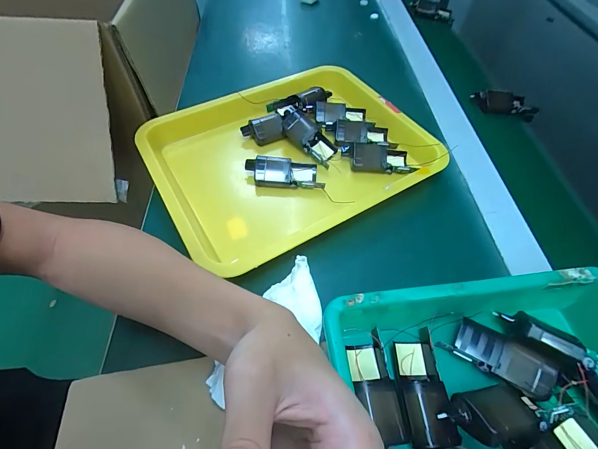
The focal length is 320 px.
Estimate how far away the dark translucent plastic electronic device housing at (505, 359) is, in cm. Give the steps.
Edges: (457, 331), (555, 385)
True size ~ 9.5 cm
Size in pixels = sqrt((555 - 457)**2 + (385 - 331)**2) = 112 px
Depth = focal length * true size / size in pixels = 320 * 9.5 / 112 = 27.1 cm
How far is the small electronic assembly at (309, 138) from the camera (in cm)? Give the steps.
Edges: (282, 115), (332, 157)
True size ~ 8.6 cm
Size in pixels = sqrt((332 - 282)**2 + (157 - 115)**2) = 65 px
Depth = focal length * true size / size in pixels = 320 * 8.6 / 65 = 42.3 cm
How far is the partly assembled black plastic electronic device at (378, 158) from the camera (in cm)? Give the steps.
Edges: (350, 164), (419, 169)
True size ~ 8.8 cm
Size in pixels = sqrt((419 - 350)**2 + (169 - 164)**2) = 69 px
Depth = focal length * true size / size in pixels = 320 * 8.8 / 69 = 40.8 cm
